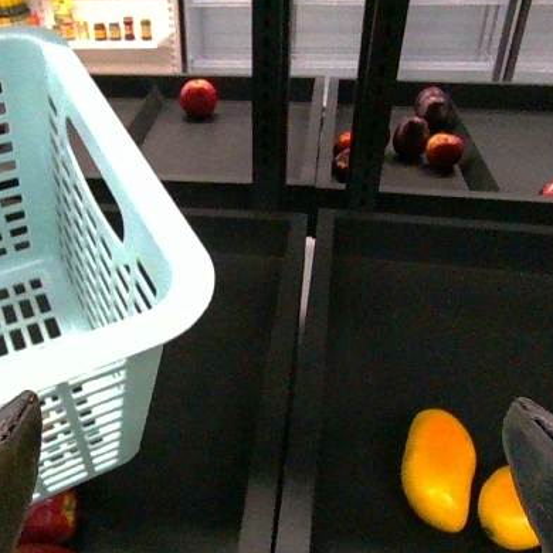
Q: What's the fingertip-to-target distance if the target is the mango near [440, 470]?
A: Roughly 438 mm.
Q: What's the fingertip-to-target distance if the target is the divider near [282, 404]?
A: Roughly 414 mm.
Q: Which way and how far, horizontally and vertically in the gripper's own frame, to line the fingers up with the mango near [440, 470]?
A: 174 mm right and 304 mm down.
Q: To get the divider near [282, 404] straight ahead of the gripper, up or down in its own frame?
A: Down.
